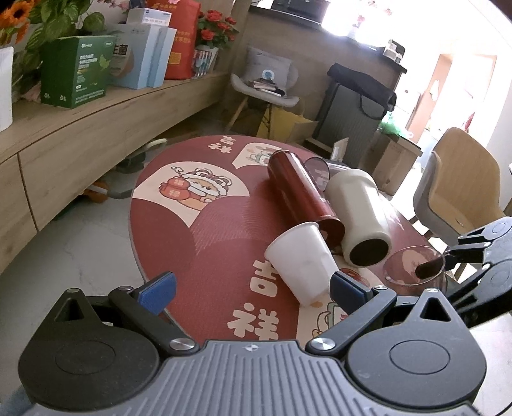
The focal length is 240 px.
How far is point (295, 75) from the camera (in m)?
1.514
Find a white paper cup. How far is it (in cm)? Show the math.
Pixel: (299, 254)
Opposite edges: (282, 279), (326, 245)
Size in the image = sqrt((326 - 282)**2 + (279 - 245)**2) = 56 px
Physical size ~ 5.2 cm
Depth = focal length * physical size / size in the image = 240 * 5.2 / 56 = 22.3 cm
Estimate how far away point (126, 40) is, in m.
0.536
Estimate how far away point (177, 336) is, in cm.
6.3
